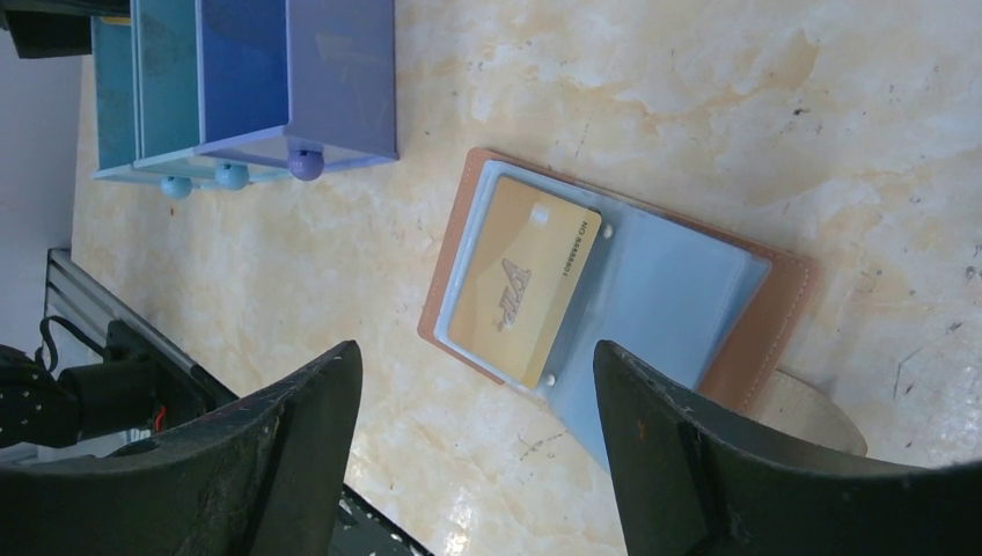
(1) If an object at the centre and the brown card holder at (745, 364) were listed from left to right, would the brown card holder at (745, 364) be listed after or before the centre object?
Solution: after
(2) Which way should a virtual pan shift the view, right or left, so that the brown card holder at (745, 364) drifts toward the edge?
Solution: left
